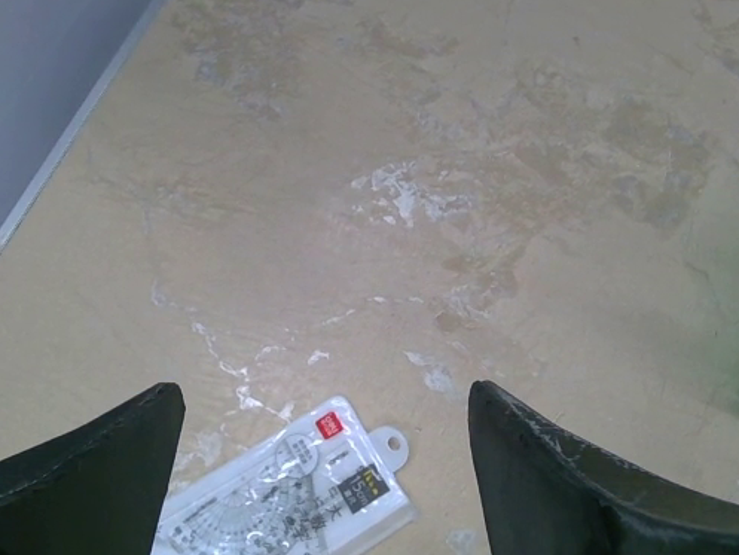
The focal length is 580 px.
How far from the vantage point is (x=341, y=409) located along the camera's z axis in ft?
1.10

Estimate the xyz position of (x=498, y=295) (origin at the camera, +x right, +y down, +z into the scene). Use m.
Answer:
(0.079, 0.011, 0.358)

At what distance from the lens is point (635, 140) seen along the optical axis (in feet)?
1.27

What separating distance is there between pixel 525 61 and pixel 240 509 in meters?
0.34

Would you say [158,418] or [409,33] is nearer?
[158,418]

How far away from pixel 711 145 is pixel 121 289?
394 millimetres

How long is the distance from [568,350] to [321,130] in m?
0.21

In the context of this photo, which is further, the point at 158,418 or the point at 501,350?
the point at 501,350

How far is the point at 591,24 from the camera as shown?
413 millimetres

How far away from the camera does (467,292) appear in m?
0.36

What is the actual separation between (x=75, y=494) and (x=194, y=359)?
0.879ft

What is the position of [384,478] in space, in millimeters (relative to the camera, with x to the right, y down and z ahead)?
(8, 114, 323)

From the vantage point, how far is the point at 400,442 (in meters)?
0.33

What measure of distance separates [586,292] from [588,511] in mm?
302

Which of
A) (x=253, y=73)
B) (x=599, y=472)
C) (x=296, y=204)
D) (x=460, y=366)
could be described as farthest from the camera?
(x=253, y=73)

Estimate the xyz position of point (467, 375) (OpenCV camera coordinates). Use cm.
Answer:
(5.8, 5.9, 34.4)

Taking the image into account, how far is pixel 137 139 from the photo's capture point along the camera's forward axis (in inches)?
15.30

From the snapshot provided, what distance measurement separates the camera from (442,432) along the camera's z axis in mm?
335

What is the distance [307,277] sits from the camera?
361 mm

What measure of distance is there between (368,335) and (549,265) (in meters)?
0.12

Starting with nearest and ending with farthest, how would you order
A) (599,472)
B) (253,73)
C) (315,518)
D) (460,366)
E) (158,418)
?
(599,472), (158,418), (315,518), (460,366), (253,73)

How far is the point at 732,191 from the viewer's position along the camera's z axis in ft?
1.24
